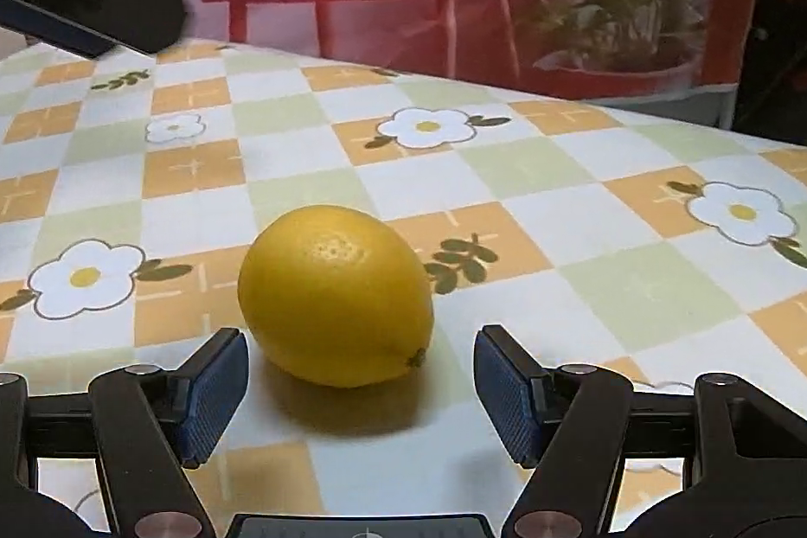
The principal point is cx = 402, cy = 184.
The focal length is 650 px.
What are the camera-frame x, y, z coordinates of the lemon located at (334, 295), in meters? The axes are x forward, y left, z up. (0.175, 0.007, -0.029)
